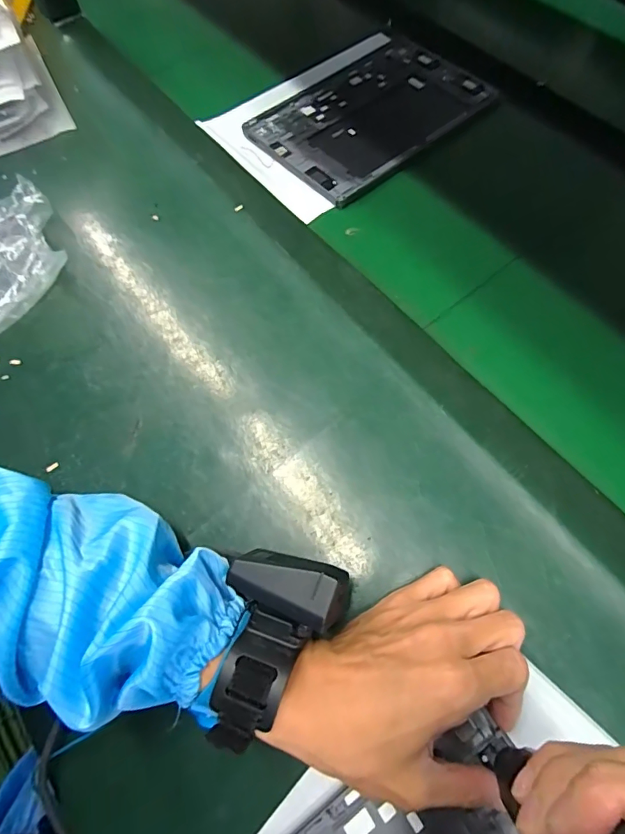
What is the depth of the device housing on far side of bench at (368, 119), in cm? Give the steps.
Endpoints: (243, 130), (494, 94)
Real span ≈ 29.0 cm
Span in the image = √((494 - 243)² + (130 - 94)²) = 254 px
Focal length ≈ 430 px
Distance from the camera = focal length · real span / span in the image = 430 · 29.0 / 254 = 49.1 cm
